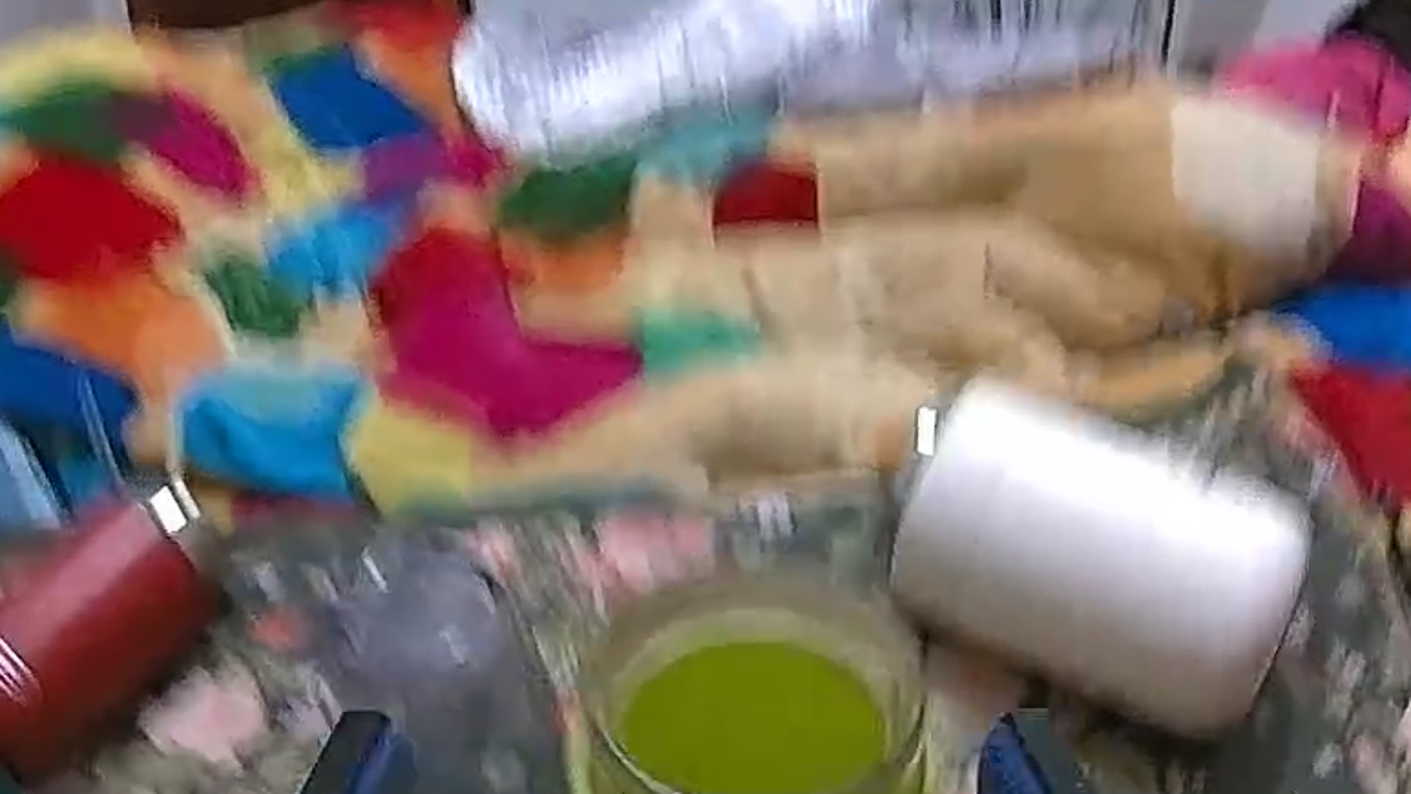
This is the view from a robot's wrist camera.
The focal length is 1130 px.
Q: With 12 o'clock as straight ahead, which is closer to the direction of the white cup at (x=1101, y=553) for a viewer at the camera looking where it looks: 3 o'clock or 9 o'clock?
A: 3 o'clock.
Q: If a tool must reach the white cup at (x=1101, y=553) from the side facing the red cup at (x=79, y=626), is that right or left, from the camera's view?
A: Left.
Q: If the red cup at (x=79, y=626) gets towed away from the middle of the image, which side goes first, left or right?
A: Left.
